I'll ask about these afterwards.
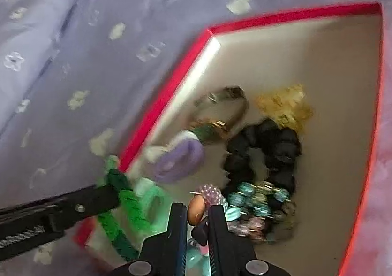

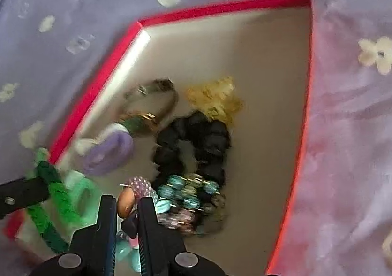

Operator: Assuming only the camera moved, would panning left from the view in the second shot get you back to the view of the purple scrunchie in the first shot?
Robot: yes
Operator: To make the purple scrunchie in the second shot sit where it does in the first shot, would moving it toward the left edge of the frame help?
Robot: no
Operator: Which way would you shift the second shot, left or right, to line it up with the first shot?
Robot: right
